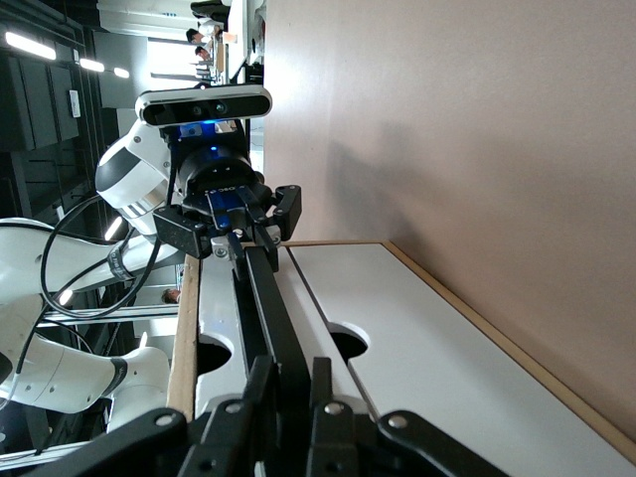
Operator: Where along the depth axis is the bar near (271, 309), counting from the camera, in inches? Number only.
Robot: 7.9
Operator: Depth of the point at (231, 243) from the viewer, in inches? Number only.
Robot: 11.0
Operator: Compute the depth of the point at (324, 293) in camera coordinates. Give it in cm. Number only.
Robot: 29.1
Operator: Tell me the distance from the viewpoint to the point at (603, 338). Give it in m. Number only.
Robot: 0.186
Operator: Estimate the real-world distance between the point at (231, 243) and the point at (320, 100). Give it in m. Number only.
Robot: 0.425
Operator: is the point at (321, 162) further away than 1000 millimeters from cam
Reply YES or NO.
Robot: NO
